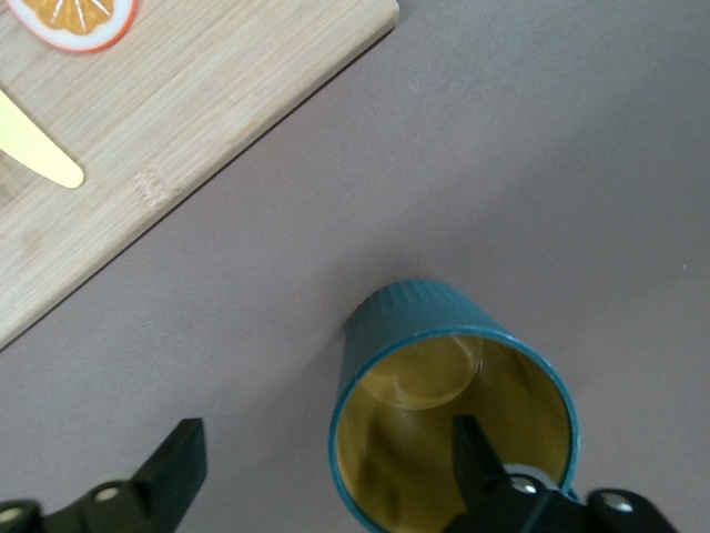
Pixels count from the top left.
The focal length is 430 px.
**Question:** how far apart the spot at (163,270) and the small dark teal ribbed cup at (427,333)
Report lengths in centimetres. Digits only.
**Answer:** 15.3

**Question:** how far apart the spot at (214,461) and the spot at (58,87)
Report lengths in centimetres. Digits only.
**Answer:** 20.7

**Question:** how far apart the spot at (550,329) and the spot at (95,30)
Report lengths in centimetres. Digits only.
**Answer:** 26.3

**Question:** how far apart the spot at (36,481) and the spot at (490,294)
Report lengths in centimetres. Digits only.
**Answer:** 28.1

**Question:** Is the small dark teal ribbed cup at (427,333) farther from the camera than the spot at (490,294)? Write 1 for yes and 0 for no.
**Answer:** 0

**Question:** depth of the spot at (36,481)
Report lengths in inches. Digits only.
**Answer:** 9.8

